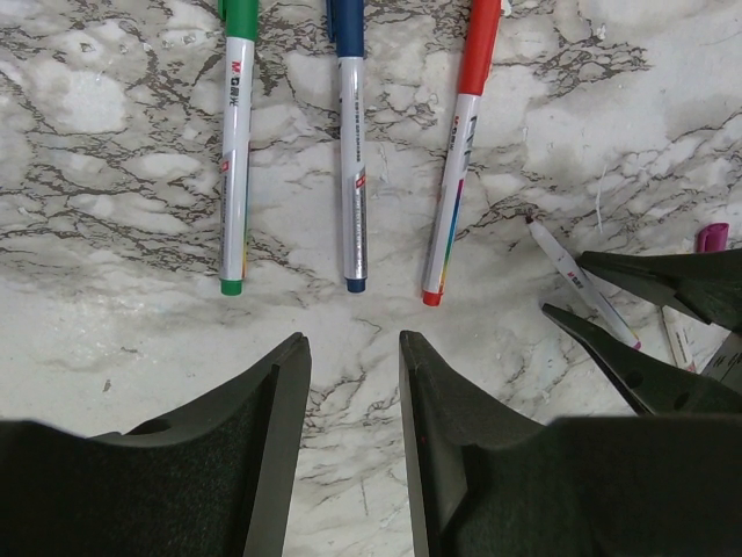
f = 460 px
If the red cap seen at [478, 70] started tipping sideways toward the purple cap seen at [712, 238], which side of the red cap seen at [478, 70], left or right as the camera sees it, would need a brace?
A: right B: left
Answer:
A
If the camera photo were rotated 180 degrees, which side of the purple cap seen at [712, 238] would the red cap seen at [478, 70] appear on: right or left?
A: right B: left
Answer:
A
